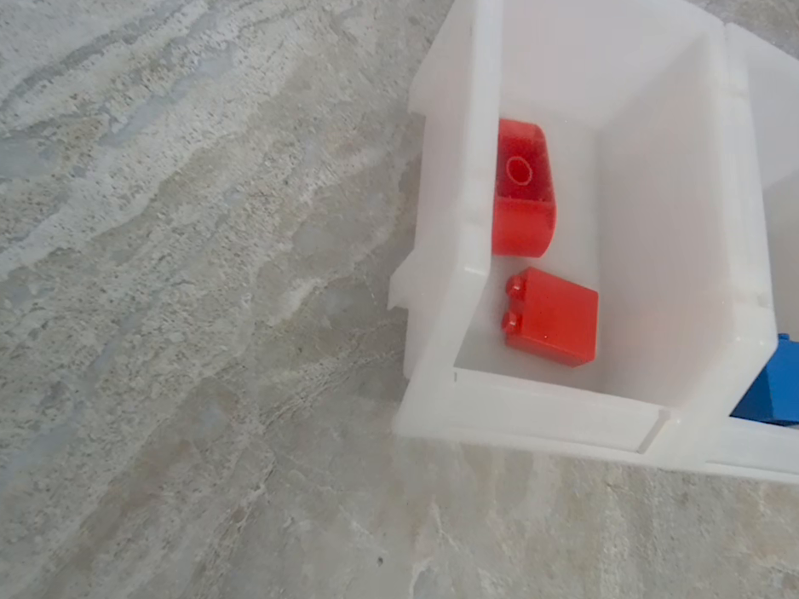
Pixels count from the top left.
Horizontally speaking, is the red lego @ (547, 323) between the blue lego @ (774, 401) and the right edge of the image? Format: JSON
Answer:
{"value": "no"}
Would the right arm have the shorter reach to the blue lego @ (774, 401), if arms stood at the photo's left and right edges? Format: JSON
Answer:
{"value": "yes"}
